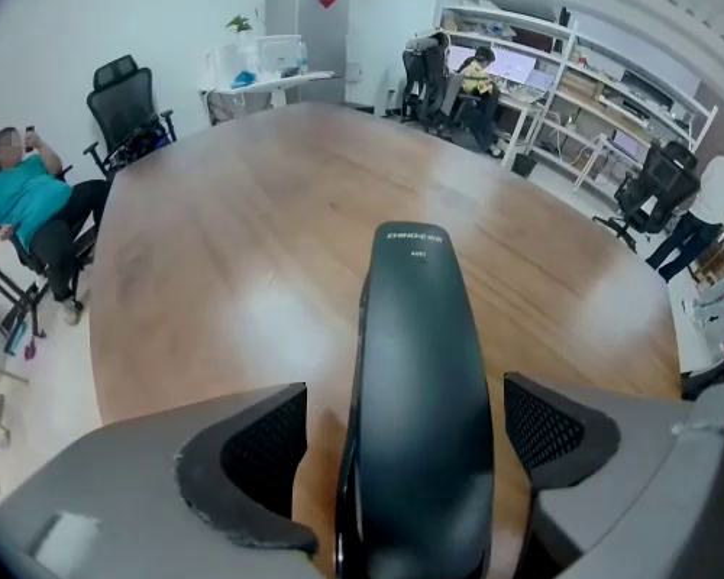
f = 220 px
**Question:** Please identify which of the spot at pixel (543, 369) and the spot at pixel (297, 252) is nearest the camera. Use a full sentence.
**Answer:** Measured from the camera, the closer of the spot at pixel (543, 369) and the spot at pixel (297, 252) is the spot at pixel (543, 369).

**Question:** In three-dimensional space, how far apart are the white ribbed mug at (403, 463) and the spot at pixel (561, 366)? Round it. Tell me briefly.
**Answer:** There isn't a white ribbed mug in this view.

